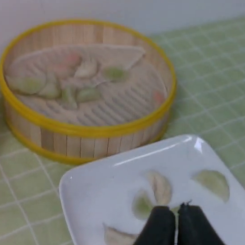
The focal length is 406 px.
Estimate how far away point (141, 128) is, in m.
0.56
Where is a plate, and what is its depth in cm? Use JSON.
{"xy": [95, 192], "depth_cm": 52.8}
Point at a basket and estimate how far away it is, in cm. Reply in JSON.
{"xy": [81, 140], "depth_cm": 52.6}
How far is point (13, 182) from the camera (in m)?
0.52
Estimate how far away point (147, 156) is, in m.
0.58
